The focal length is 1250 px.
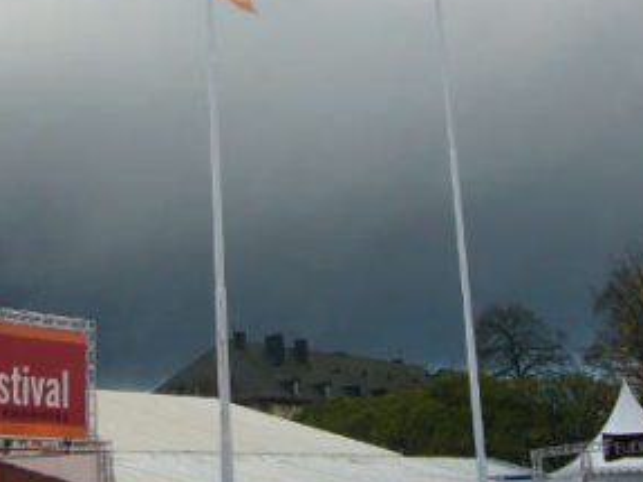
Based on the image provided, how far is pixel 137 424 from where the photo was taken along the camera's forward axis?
127 ft

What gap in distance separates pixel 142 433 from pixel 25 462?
7081mm

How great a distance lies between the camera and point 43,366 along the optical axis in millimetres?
28892

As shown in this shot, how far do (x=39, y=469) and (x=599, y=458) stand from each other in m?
16.4

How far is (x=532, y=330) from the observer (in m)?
75.4

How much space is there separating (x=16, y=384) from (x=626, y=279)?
3609 centimetres

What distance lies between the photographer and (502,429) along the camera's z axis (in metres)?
63.3

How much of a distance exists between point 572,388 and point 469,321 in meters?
38.5

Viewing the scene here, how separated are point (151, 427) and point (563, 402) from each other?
95.0 ft

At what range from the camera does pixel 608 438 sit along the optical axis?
35.3 m

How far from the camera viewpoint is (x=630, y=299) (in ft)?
188

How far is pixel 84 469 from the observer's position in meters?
30.5

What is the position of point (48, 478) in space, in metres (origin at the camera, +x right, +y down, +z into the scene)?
(-7.17, 6.21, 32.91)

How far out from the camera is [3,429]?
27669 mm

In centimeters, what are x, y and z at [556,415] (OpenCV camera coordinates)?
(1098, 816, 6247)

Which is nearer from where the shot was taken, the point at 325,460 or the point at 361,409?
the point at 325,460

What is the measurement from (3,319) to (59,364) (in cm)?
208

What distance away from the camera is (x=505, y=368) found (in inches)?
2952

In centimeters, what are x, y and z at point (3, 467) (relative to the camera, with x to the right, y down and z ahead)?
(-834, 593, 3274)
